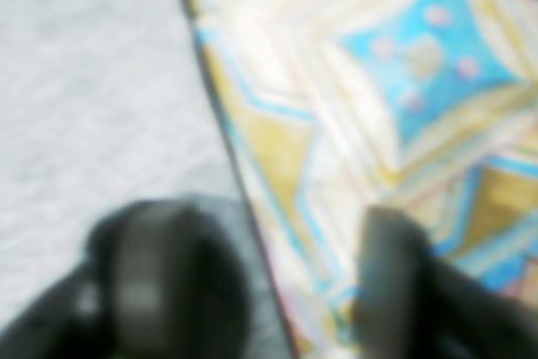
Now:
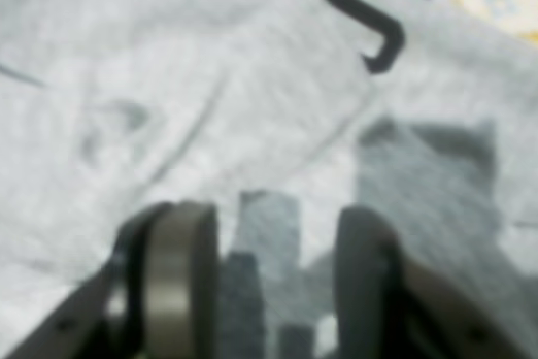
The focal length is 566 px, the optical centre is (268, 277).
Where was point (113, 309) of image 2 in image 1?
on the gripper
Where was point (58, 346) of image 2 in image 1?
on the gripper
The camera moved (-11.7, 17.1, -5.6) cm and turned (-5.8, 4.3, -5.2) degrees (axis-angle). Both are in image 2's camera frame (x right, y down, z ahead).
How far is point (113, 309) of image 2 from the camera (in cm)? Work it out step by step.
In image 1: it moves with the camera, so can't triangulate
Depth by eye ≈ 8.8 cm
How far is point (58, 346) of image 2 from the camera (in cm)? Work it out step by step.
In image 1: it moves with the camera, so can't triangulate
Depth by eye ≈ 7.9 cm
